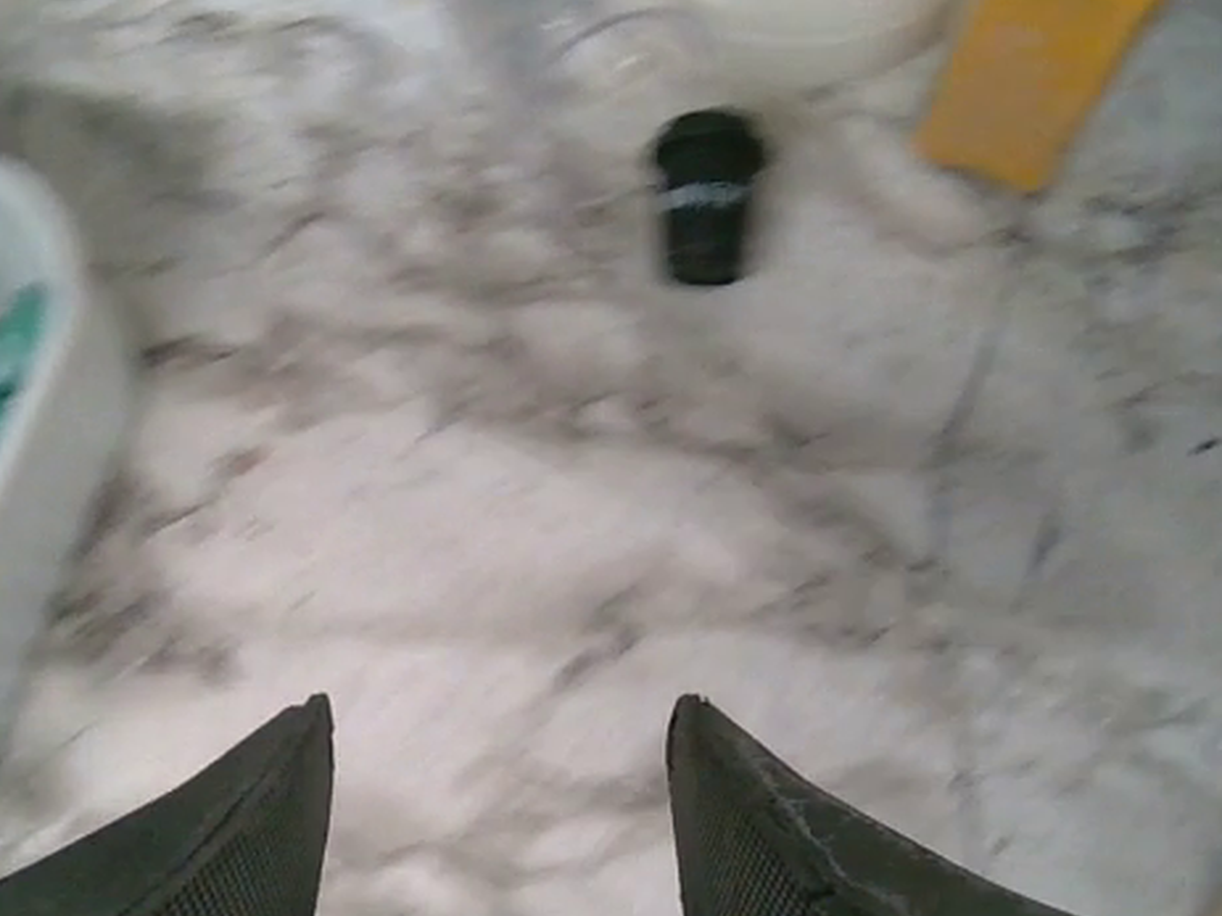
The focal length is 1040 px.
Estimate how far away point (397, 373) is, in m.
0.33
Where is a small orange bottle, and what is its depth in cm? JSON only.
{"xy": [1046, 35], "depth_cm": 25.0}
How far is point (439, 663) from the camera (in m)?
0.30
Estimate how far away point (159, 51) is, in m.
0.36
